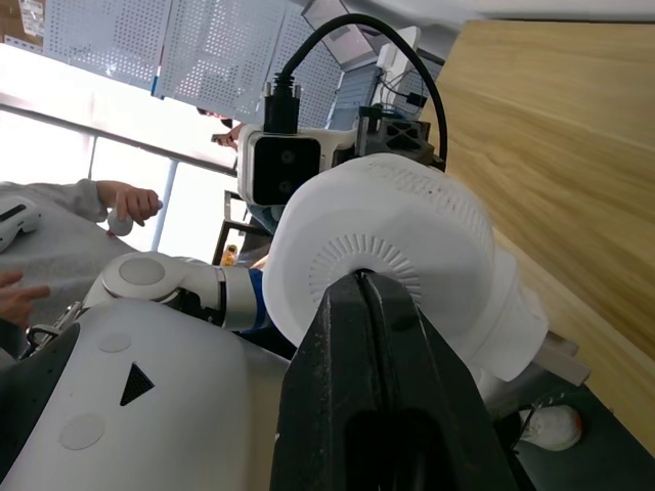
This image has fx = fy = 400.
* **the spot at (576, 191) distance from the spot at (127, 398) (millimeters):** 430
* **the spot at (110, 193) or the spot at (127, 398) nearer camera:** spot at (127, 398)
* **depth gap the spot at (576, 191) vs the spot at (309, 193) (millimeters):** 295
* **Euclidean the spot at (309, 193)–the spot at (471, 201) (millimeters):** 45
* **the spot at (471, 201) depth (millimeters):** 110
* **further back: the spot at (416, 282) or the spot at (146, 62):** spot at (146, 62)
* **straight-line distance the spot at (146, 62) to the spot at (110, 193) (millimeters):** 684
